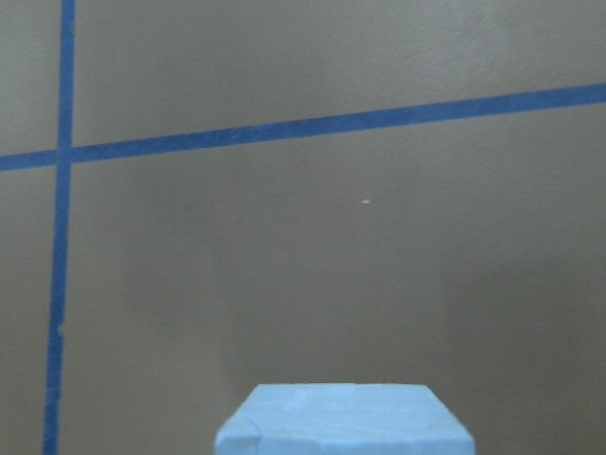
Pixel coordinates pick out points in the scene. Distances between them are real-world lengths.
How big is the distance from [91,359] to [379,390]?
0.622 feet

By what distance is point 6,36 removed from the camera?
11.86 inches

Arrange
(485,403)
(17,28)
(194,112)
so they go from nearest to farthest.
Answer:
(485,403)
(194,112)
(17,28)

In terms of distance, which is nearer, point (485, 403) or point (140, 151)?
point (485, 403)

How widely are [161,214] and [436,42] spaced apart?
18.8 centimetres

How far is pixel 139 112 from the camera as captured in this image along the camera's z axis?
27.7 centimetres

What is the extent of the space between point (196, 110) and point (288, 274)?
0.115 meters

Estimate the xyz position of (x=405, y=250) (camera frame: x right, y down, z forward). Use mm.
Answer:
(55, 13, 242)

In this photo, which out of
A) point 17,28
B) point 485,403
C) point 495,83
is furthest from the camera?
point 17,28

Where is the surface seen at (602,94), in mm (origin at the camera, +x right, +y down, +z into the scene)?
(160, -71, 239)

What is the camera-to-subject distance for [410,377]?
0.233 m

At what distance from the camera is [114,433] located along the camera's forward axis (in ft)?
0.825

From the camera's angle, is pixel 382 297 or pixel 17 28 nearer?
pixel 382 297

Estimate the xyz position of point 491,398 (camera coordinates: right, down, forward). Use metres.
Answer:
(0.095, 0.086, 0.228)

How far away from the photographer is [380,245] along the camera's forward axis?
0.799 ft

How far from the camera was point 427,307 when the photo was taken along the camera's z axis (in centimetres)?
23.7

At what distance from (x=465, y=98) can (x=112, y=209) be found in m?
0.215

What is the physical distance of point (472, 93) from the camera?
0.250 m

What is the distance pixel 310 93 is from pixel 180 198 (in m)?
0.098

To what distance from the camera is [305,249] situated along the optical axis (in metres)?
0.249

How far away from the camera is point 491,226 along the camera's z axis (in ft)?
0.785

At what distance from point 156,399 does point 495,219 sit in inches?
8.27
